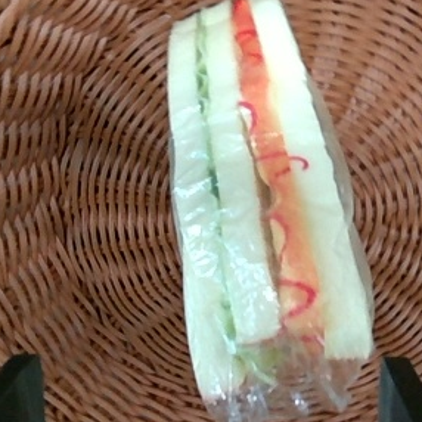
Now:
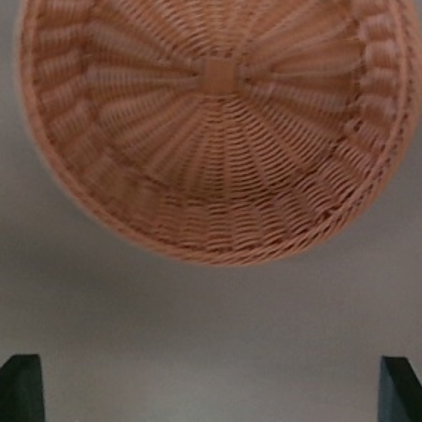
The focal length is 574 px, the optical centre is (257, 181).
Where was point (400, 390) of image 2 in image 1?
on the gripper
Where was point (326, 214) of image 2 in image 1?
out of view
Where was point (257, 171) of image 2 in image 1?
hidden
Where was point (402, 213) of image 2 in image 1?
out of view
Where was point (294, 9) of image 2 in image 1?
out of view
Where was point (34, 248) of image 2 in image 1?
out of view
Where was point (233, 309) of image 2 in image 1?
out of view
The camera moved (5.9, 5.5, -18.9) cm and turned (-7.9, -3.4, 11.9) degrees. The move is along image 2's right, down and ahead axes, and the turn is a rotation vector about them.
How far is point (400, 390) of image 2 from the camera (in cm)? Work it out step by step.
Same point in image 1: it moves with the camera, so can't triangulate
Depth ≈ 12.7 cm
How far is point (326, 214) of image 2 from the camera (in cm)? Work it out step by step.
Same point in image 1: out of view, so can't triangulate
Depth ≈ 45.5 cm
